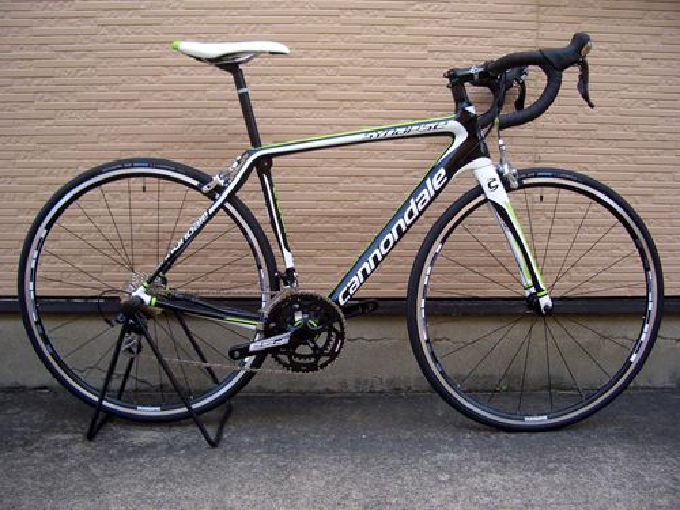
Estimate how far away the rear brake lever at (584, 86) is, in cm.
147.5
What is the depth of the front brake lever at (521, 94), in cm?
187.0
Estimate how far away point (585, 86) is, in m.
1.47
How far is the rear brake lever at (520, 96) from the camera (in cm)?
187.0
